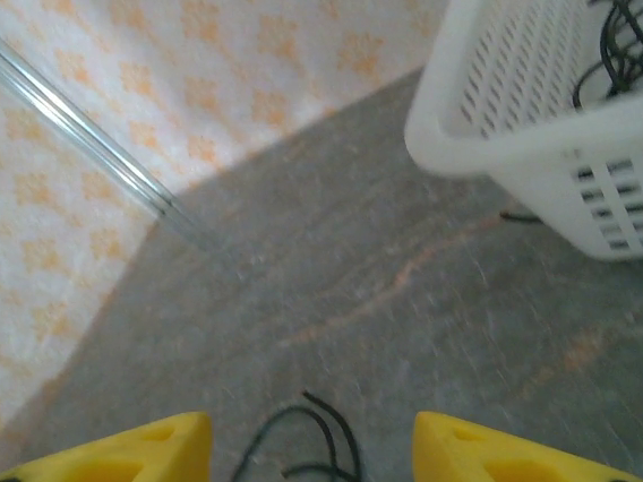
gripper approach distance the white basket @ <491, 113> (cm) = 13.6
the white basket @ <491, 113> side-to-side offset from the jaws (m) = 0.079 right
